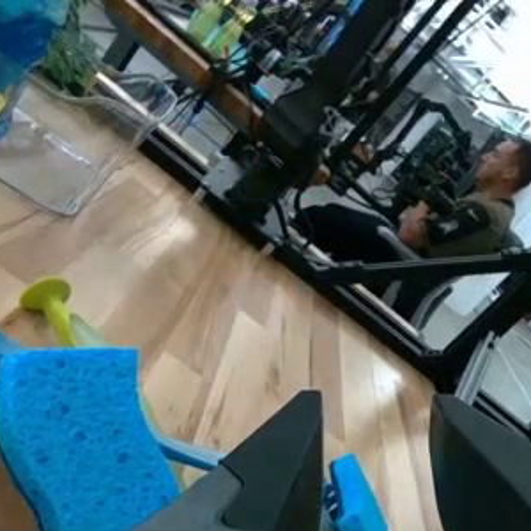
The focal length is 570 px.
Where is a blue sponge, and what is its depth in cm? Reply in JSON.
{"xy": [80, 454], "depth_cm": 24.5}
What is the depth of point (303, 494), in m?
0.077
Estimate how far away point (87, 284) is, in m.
0.381
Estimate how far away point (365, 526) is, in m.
0.325
